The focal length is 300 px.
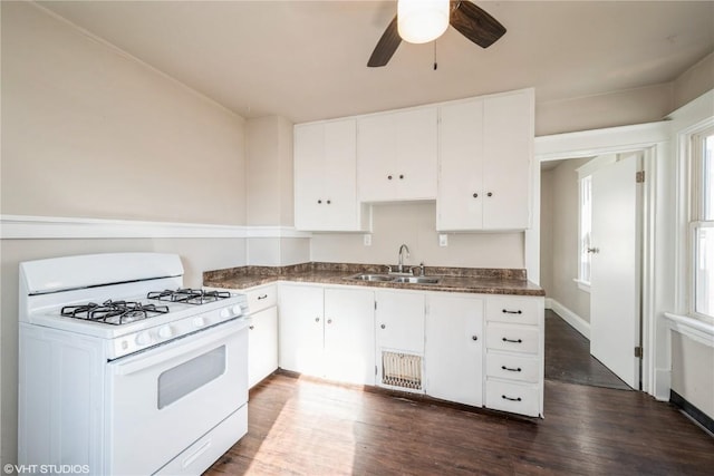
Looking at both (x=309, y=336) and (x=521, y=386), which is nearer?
(x=521, y=386)

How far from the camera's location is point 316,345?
2.58m

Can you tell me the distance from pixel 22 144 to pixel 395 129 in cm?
238

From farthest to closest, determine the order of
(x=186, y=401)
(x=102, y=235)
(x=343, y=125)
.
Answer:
(x=343, y=125), (x=102, y=235), (x=186, y=401)

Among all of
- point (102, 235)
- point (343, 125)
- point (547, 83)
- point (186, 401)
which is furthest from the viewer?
point (343, 125)

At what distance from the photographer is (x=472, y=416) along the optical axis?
2082 mm

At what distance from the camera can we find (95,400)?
1.18 m

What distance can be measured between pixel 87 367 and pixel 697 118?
11.9ft

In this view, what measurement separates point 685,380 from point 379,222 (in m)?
2.57

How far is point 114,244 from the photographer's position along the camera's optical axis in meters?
1.83

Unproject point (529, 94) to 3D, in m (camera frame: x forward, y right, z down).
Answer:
(2.28, 1.32, -1.10)

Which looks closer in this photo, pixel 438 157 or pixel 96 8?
pixel 96 8

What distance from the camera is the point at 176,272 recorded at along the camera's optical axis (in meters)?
2.06

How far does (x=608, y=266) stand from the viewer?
9.02 feet

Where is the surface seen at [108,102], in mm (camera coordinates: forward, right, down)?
(1807, -1504, -825)

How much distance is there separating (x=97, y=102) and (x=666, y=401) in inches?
172

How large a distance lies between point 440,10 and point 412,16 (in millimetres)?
103

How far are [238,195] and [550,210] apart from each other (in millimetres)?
4615

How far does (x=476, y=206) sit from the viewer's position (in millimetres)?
2441

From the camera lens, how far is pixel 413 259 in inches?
116

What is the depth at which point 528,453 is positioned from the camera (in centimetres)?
171

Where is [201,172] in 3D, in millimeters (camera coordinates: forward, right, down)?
(2453, -1280, -541)
